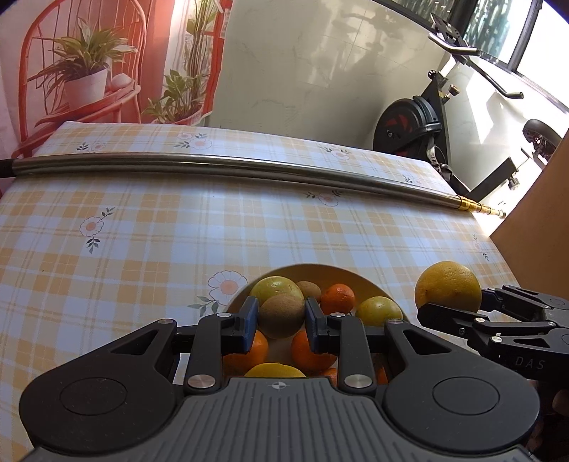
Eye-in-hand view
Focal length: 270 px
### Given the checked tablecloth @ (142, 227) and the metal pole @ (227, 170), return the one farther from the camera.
The metal pole lies farther out.

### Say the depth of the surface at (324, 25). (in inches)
About 39.9 in.

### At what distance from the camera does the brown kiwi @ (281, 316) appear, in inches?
The brown kiwi @ (281, 316) sits about 5.1 in away.

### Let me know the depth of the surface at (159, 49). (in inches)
Somewhere near 24.5 in.

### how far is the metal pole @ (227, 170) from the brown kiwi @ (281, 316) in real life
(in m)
Estimated: 0.268 m.

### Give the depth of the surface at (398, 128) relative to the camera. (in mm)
The camera is 1204 mm from the surface at (398, 128).

